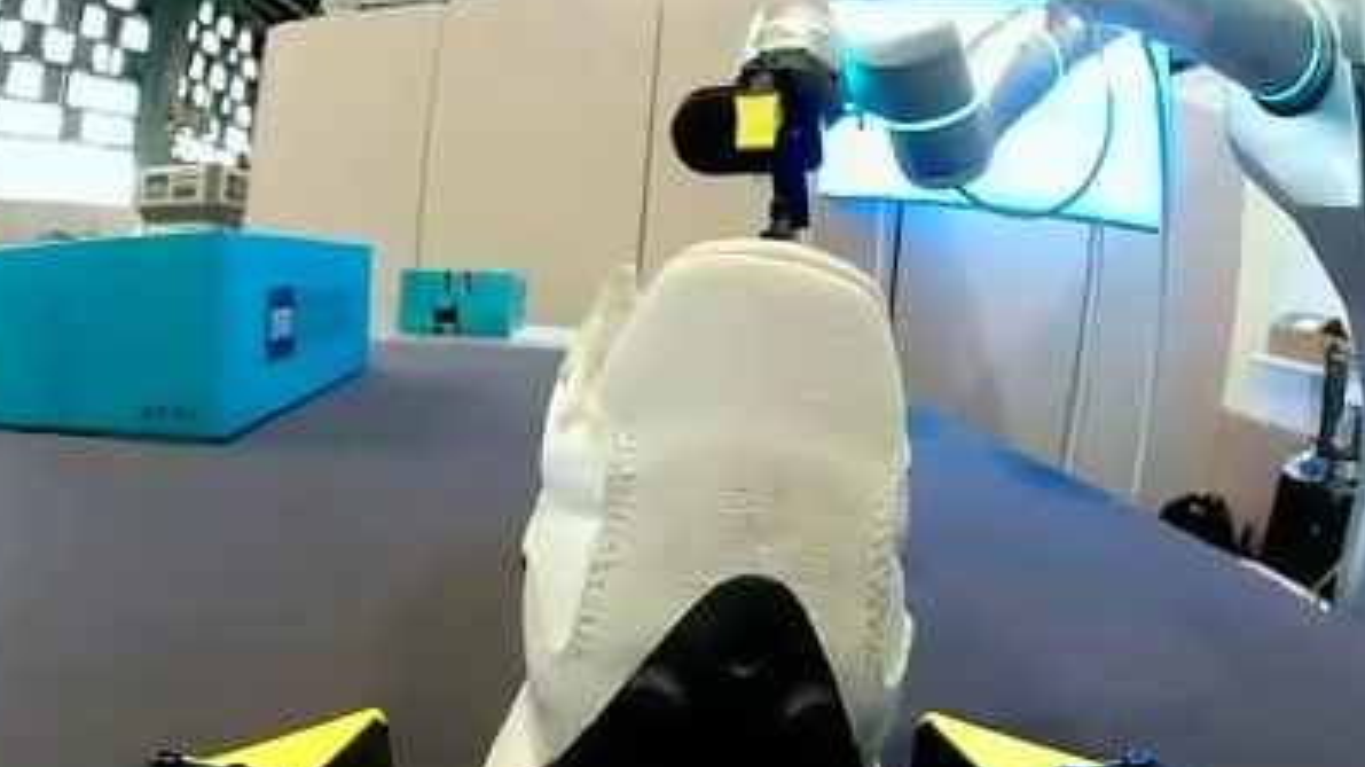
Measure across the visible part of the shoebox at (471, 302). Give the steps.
Physical size ≈ 31.2 cm
Endpoints: (400, 302), (524, 302)
Size in the image = 524 - 400 = 124 px
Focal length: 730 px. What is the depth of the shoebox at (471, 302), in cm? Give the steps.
Depth = focal length · physical size / size in the image = 730 · 31.2 / 124 = 183.7 cm
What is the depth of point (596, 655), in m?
0.103
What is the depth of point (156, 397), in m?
0.411
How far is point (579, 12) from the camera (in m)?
2.139
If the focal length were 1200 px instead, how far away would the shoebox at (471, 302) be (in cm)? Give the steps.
Depth = focal length · physical size / size in the image = 1200 · 31.2 / 124 = 301.9 cm
